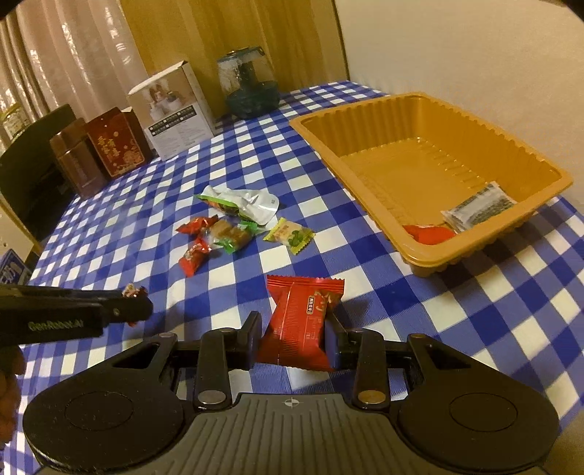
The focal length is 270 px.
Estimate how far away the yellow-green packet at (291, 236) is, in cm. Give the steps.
Real size ≈ 3.7 cm
Opposite edges: (273, 228), (307, 243)
Size in pixels = √((307 − 273)² + (243 − 228)²) = 37 px
Depth = focal length × real size / size in pixels = 270 × 3.7 / 37 = 27.0 cm
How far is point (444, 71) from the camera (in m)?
0.320
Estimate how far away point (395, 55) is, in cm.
41.3
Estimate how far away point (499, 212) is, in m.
0.192
